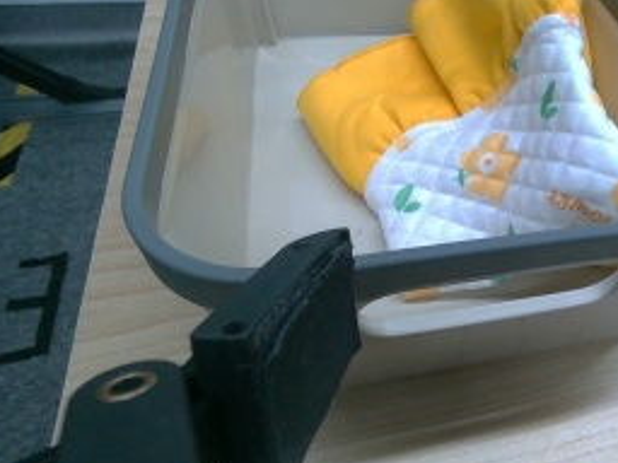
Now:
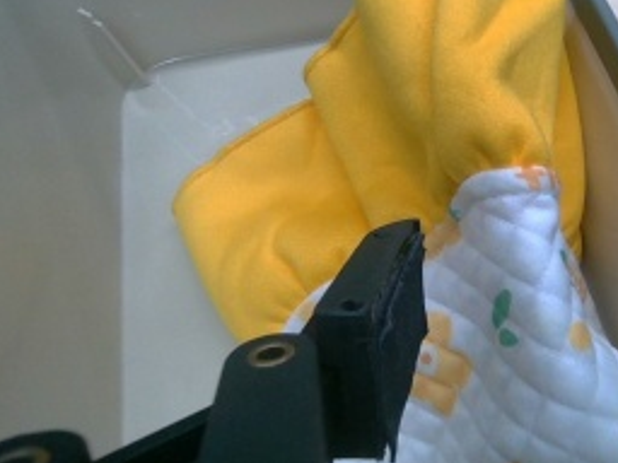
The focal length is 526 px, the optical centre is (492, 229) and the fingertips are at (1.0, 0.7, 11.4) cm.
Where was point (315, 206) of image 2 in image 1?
[409, 90]
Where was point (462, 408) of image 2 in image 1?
[513, 186]
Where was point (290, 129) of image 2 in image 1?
[394, 49]
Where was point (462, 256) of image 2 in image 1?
[518, 90]
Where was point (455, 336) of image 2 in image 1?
[510, 144]
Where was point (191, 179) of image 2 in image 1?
[318, 78]
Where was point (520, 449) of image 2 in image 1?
[558, 178]
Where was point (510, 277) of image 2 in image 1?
[555, 73]
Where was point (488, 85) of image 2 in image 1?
out of view
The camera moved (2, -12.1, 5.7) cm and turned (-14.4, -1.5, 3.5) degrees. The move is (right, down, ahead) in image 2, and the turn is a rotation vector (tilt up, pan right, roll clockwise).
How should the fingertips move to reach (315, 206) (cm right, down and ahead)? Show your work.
Same point in image 1: (409, 90)
Lens distortion: small
Without the rotation = (409, 90) rotated by (14.4, 1.5, -3.5) degrees = (402, -58)
Shift in y = -58 - 206 = -264 px
Pixels from centre = -58 - 229 = -287 px
Depth = (focal length * move down - pixels from centre * move ahead) / shift = (526 * (-12.1) - (-287) * 5.7) / (-264) = (-6364.6 - (-1635.9)) / (-264) = -4728.7 / (-264) = 17.9 cm
Right of the camera = (x - centre x) * depth / focal length = (315 - 492) * 17.9 / 526 = -6.0 cm
Down from the camera = (y - centre y) * depth / focal length = (206 - 229) * 17.9 / 526 = -0.8 cm
Offset = (right, down, depth) - fingertips = (-6.0, -0.8, 17.9) - (1.0, 0.7, 11.4) = (-7.0, -1.5, 6.5) cm
Between the fingers? no
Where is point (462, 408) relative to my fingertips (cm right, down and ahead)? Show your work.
Same point in image 1: (513, 186)
Lens distortion: small
Without the rotation = (513, 186) rotated by (14.4, 1.5, -3.5) degrees = (521, 45)
Shift in y = 45 - 408 = -363 px
Pixels from centre = 45 - 229 = -184 px
Depth = (focal length * move down - pixels from centre * move ahead) / shift = (526 * (-12.1) - (-184) * 5.7) / (-363) = (-6364.6 - (-1048.8)) / (-363) = -5315.8 / (-363) = 14.6 cm
Right of the camera = (x - centre x) * depth / focal length = (462 - 492) * 14.6 / 526 = -0.8 cm
Down from the camera = (y - centre y) * depth / focal length = (408 - 229) * 14.6 / 526 = 5.0 cm
Offset = (right, down, depth) - fingertips = (-0.8, 5.0, 14.6) - (1.0, 0.7, 11.4) = (-1.8, 4.3, 3.2) cm
Between the fingers? no
